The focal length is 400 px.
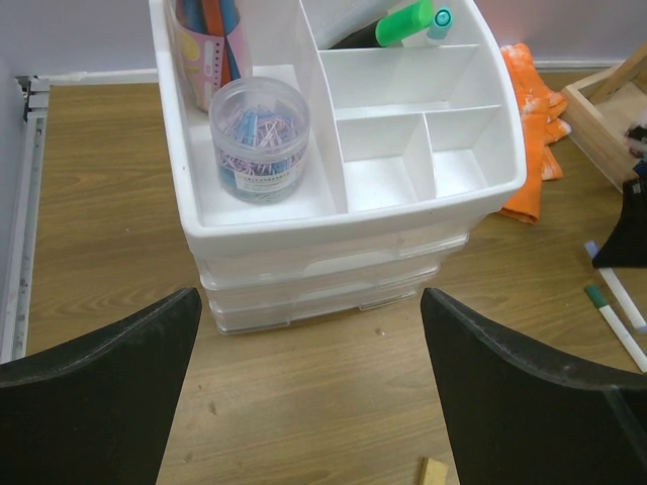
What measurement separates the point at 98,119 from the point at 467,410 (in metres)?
0.573

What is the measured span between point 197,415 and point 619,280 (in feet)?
1.736

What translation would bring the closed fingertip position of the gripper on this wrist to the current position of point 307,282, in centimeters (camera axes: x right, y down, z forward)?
(-0.9, 1.1, 18.6)

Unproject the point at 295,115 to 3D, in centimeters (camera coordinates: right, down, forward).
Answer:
(-1.8, -7.9, 23.7)

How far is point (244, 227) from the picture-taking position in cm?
23.1

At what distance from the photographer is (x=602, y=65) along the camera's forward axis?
2.435 ft

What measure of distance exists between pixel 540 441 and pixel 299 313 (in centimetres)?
35.7

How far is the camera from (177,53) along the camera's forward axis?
0.245m

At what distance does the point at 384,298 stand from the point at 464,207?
0.192 m

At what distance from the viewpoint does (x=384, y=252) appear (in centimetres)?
32.8

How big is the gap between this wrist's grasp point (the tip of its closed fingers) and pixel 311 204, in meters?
0.129

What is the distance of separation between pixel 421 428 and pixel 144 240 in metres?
0.370

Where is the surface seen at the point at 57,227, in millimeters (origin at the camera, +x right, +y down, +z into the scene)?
(-306, -22, 445)

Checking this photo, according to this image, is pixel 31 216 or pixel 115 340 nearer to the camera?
pixel 115 340

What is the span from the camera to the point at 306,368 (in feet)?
1.386

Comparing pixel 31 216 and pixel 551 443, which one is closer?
pixel 551 443

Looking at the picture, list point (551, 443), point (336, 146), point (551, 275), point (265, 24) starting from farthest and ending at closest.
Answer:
point (551, 275)
point (265, 24)
point (336, 146)
point (551, 443)

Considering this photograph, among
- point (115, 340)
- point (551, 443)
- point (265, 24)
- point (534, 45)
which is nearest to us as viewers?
point (551, 443)

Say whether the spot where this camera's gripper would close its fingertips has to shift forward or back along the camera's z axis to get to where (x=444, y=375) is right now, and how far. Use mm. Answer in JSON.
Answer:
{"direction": "back", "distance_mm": 25}

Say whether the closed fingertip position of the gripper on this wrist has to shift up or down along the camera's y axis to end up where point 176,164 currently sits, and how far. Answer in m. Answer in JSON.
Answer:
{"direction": "up", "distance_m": 0.065}

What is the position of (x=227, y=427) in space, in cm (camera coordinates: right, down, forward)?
(-9.6, 17.7, 38.6)

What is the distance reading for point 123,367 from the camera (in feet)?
0.310

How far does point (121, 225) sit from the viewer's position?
45.8cm

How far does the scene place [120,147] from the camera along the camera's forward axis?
0.503m

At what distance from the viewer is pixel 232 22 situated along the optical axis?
233mm

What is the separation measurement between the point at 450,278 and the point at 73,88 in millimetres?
562
